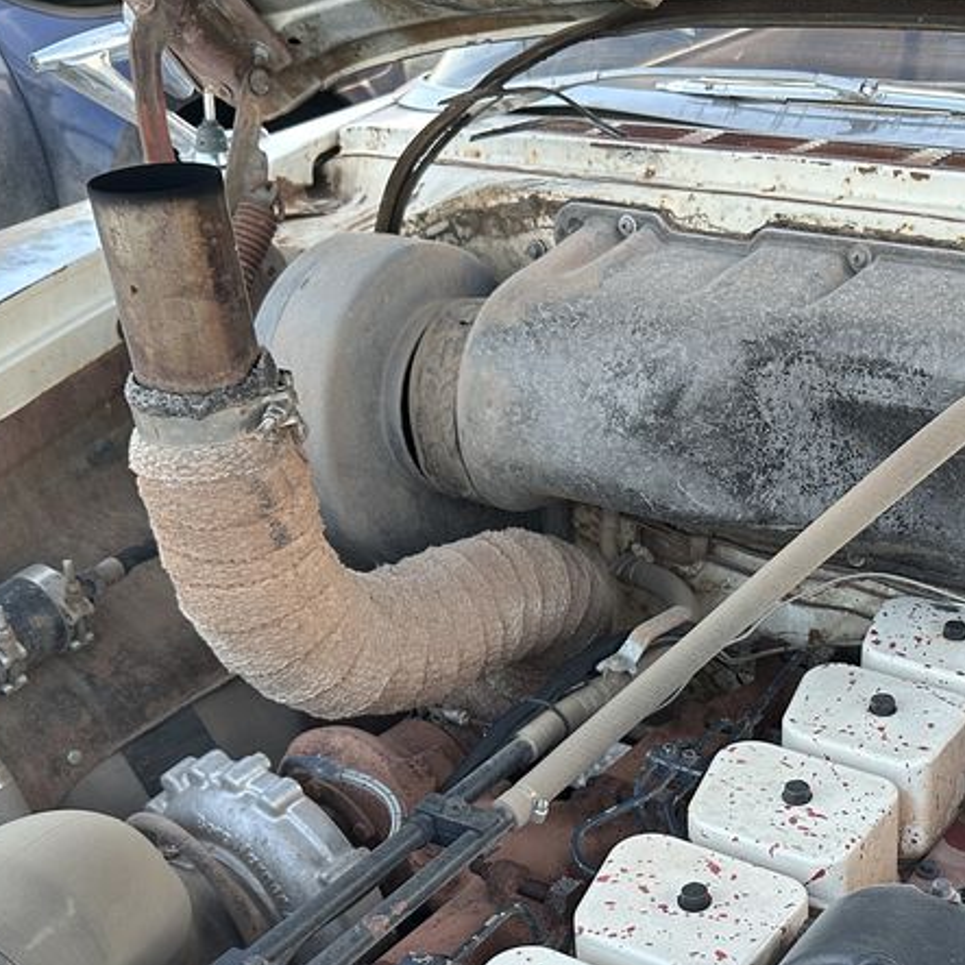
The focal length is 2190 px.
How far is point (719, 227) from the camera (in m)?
1.563
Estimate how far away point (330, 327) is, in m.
1.509
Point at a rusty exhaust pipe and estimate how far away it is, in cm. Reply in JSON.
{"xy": [175, 275], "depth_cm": 110.5}
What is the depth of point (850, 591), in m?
1.562
